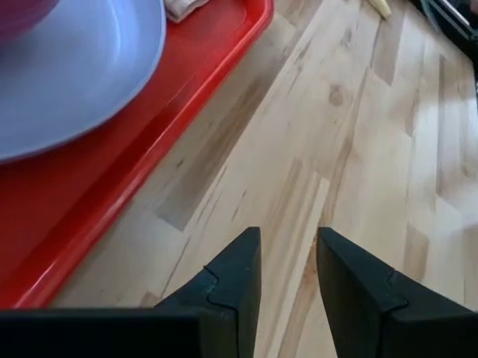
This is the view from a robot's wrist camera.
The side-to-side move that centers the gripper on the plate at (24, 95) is 145 mm left.
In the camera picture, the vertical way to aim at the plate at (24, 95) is up.
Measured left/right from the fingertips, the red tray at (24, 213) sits 130 mm left.
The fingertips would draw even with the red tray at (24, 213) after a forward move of 54 mm.
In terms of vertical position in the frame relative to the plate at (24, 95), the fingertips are further down.
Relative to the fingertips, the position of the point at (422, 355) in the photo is lower.
